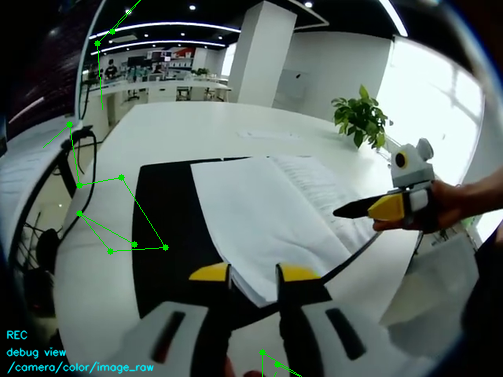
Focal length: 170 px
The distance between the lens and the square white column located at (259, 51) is 205.3 centimetres.
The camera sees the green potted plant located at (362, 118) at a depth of 72.2 centimetres.
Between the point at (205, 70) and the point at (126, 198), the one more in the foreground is the point at (126, 198).
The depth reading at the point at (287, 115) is 102.6 centimetres.
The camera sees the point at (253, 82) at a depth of 244.4 centimetres.
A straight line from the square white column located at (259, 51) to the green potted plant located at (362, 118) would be 235.9 centimetres long.
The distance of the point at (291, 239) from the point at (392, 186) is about 64.2 centimetres.
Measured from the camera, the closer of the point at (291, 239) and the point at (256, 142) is the point at (291, 239).
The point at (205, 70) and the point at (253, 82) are 314.5 centimetres apart.
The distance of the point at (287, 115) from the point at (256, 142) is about 67.0 centimetres.
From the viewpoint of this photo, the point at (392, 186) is 54.1 centimetres away.
